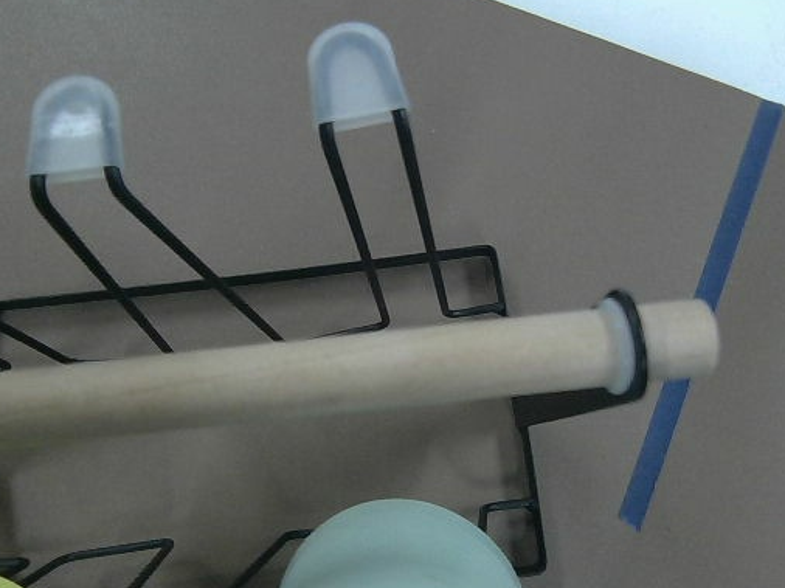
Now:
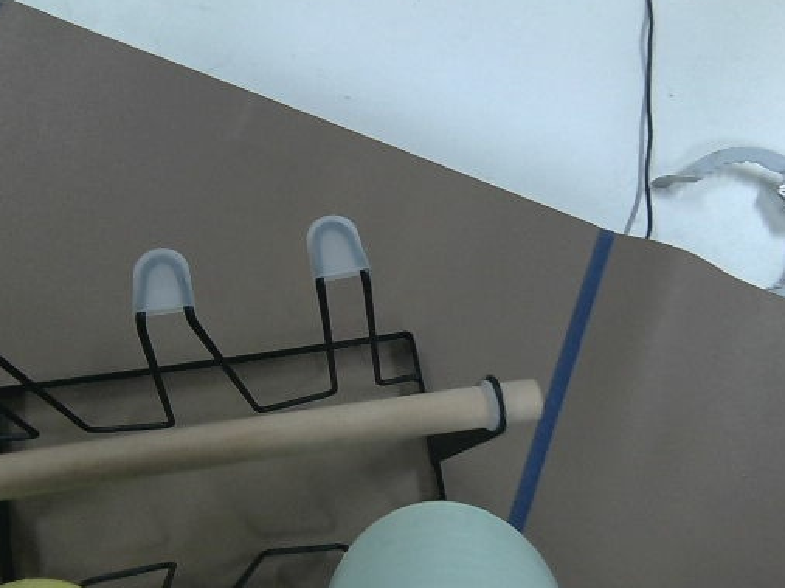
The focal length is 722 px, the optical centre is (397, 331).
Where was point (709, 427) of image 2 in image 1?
out of view
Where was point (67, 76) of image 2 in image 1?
out of view
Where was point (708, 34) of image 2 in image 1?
out of view
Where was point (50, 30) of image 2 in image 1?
out of view
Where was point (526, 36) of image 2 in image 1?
out of view
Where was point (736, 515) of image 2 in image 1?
out of view
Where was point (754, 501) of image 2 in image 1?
out of view
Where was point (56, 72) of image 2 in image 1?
out of view
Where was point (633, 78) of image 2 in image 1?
out of view
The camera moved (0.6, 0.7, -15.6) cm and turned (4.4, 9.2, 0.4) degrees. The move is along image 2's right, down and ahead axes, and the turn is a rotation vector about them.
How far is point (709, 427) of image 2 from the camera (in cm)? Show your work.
In image 1: out of view, so can't triangulate
Depth by eye: about 48.0 cm
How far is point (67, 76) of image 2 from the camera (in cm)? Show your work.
In image 1: out of view, so can't triangulate
Depth by eye: about 47.6 cm
